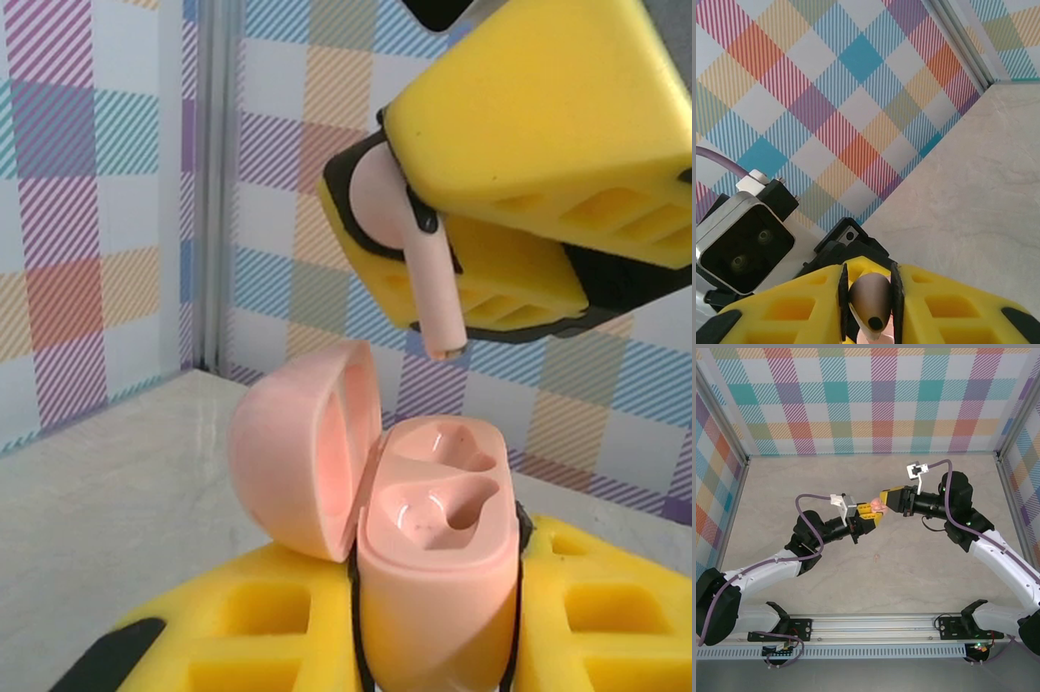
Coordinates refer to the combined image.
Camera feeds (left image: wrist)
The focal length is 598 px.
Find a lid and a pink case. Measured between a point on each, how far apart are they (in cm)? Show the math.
Lid: at (306, 449), depth ≈ 6.5 cm
Pink case: at (427, 555), depth ≈ 6.6 cm
Difference in the image plane ≈ 1.8 cm
Depth difference = 6.6 − 6.5 = 0.1 cm
Straight-line distance = √(difference in the image plane² + depth difference²) = √(1.8² + 0.1²) = 1.8 cm
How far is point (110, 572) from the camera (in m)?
0.454
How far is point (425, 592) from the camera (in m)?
0.063
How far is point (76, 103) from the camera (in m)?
0.596
